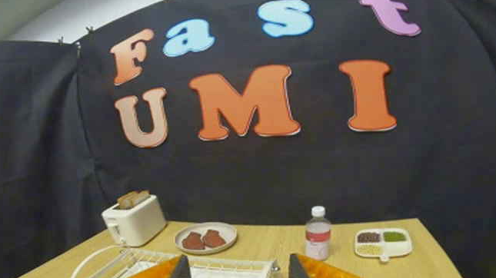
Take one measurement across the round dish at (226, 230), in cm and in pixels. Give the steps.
Real size ≈ 20.1 cm
Edge pixels: (175, 242), (237, 234)
Size in the image = √((237 − 175)² + (242 − 234)²) = 63 px
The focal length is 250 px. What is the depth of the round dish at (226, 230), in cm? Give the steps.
Depth = focal length × real size ÷ size in the image = 250 × 20.1 ÷ 63 = 79.8 cm
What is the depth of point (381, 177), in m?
0.686
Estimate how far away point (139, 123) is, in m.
0.926
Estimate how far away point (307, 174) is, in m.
0.765
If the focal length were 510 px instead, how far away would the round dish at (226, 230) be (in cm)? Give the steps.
Depth = focal length × real size ÷ size in the image = 510 × 20.1 ÷ 63 = 162.7 cm
